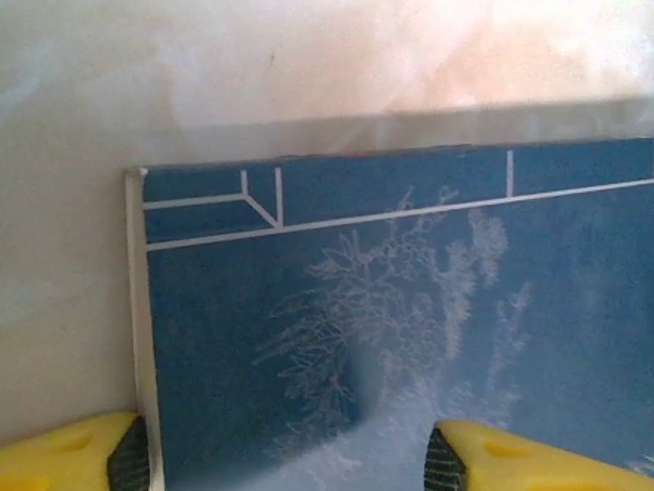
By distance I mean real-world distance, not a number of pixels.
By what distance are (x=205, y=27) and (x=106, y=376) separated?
54 millimetres

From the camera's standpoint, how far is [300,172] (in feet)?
0.284

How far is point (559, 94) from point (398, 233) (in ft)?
0.195

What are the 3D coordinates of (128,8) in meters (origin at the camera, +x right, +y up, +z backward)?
(-0.026, 0.031, -0.075)

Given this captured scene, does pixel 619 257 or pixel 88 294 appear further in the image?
pixel 619 257

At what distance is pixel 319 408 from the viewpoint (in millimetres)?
96

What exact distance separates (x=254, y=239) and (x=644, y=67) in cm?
11.6

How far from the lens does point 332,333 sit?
9.5 centimetres

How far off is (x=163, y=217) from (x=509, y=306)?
0.071 metres

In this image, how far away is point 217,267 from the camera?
3.22 inches

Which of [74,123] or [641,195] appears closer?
[74,123]

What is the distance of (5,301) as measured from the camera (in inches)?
2.96

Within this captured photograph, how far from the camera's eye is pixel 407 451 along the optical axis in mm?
108

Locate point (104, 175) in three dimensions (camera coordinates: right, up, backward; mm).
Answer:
(-31, 10, -79)

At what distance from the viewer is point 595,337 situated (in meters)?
0.133

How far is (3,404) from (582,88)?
0.130m

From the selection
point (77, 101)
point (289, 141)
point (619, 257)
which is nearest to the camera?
point (77, 101)

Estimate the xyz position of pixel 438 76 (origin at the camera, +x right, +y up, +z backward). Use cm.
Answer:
(2.0, 3.1, -10.9)

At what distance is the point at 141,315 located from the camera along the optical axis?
0.270 ft

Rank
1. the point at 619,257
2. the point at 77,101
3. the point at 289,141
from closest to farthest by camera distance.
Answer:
the point at 77,101 → the point at 289,141 → the point at 619,257

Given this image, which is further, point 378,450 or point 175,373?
point 378,450

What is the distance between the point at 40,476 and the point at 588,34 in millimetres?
134

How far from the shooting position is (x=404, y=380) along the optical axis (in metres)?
0.104
